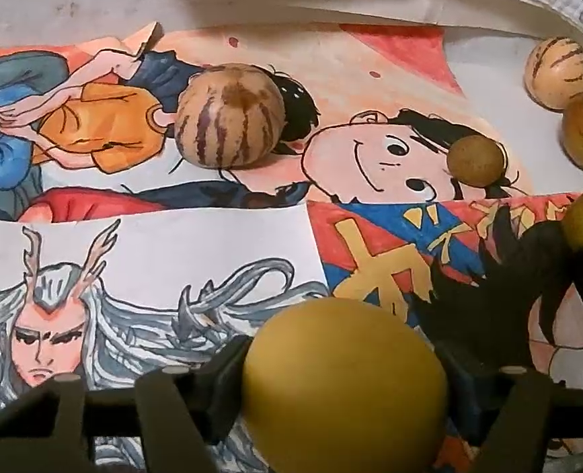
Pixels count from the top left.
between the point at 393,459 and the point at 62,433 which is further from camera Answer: The point at 393,459
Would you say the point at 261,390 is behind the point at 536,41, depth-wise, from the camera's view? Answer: No
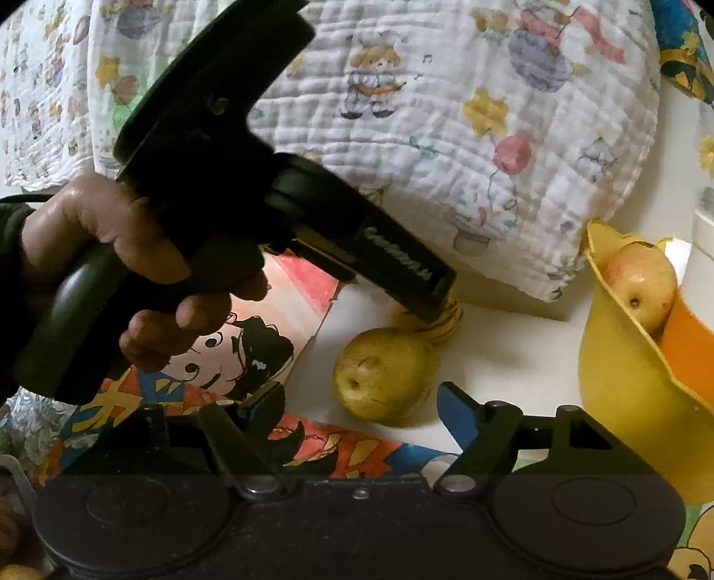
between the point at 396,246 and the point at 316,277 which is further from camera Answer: The point at 316,277
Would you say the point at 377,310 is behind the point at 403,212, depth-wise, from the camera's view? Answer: Yes
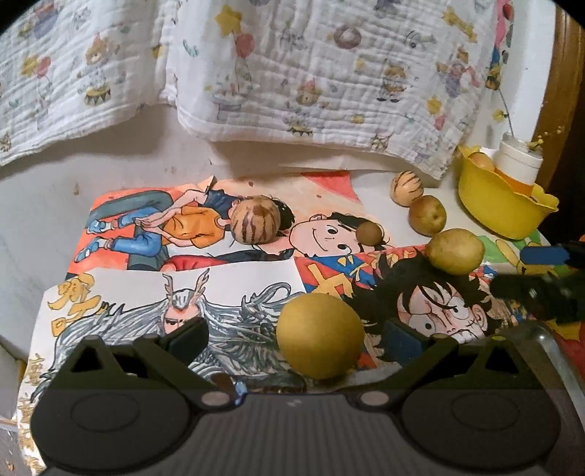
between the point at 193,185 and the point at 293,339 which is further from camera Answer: The point at 193,185
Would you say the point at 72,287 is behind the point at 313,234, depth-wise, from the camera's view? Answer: No
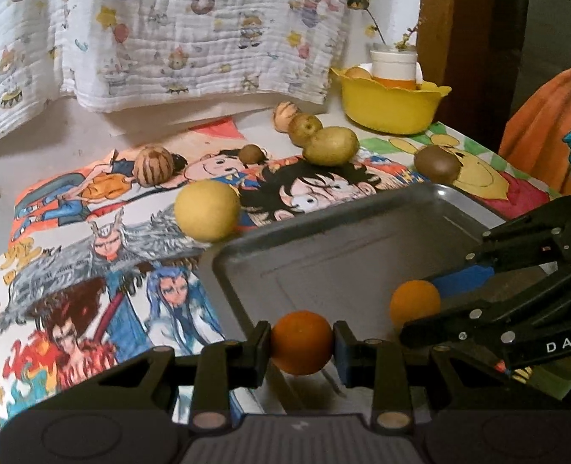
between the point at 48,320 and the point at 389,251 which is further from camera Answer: The point at 389,251
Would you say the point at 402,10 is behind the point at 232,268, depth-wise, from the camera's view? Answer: Yes
